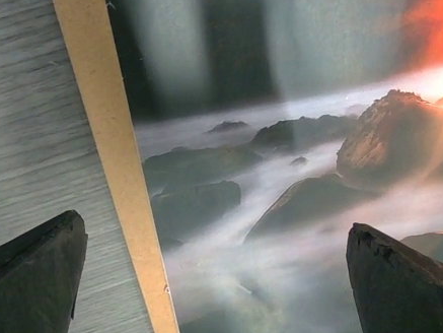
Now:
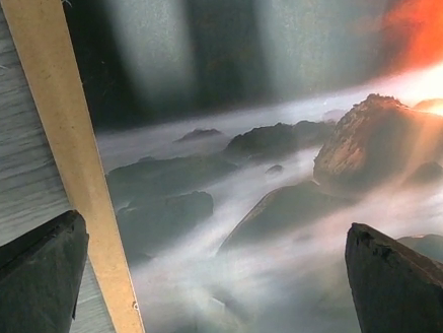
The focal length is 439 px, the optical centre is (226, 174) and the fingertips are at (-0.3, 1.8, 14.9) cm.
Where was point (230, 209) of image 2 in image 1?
[257, 199]
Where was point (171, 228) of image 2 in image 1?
[201, 216]
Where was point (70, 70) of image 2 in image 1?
[112, 66]
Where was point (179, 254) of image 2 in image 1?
[209, 241]
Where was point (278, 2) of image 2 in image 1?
[301, 3]
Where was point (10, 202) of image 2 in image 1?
[57, 186]
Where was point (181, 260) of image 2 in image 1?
[210, 247]
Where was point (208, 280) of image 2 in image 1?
[235, 268]
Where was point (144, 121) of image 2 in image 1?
[178, 113]
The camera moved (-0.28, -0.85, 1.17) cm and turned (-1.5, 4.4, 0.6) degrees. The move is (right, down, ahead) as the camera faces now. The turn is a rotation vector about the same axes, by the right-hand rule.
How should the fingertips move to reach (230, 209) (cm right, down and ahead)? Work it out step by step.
In image 1: (257, 199)
Lens distortion: small
Corrected for the turn = (257, 199) rotated by (1.5, -4.4, -0.6) degrees = (223, 187)
Disparity in y = 187 - 209 = -22 px
Pixels from centre = 187 - 174 = 13 px
Depth = (focal length * move down - pixels from centre * move ahead) / disparity = (439 * (-0.85) - 13 * 1.17) / (-22) = (-373.15 - 15.21) / (-22) = -388.36 / (-22) = 17.7 cm
Right of the camera = (x - centre x) * depth / focal length = (230 - 226) * 17.7 / 439 = 0.2 cm
Down from the camera = (y - centre y) * depth / focal length = (209 - 174) * 17.7 / 439 = 1.4 cm
Offset = (right, down, depth) - fingertips = (0.2, 1.4, 17.7) - (-0.3, 1.8, 14.9) = (0.5, -0.4, 2.8) cm
If I closed now, would that point be between the fingertips? no
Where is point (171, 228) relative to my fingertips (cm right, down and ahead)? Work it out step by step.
In image 1: (201, 216)
Lens distortion: small
Corrected for the turn = (201, 216) rotated by (1.5, -4.4, -0.6) degrees = (167, 205)
Disparity in y = 205 - 228 = -23 px
Pixels from centre = 205 - 174 = 31 px
Depth = (focal length * move down - pixels from centre * move ahead) / disparity = (439 * (-0.85) - 31 * 1.17) / (-23) = (-373.15 - 36.27) / (-23) = -409.42 / (-23) = 17.8 cm
Right of the camera = (x - centre x) * depth / focal length = (171 - 226) * 17.8 / 439 = -2.2 cm
Down from the camera = (y - centre y) * depth / focal length = (228 - 174) * 17.8 / 439 = 2.2 cm
Offset = (right, down, depth) - fingertips = (-2.2, 2.2, 17.8) - (-0.3, 1.8, 14.9) = (-1.9, 0.4, 2.9) cm
If I closed now, would that point be between the fingertips? no
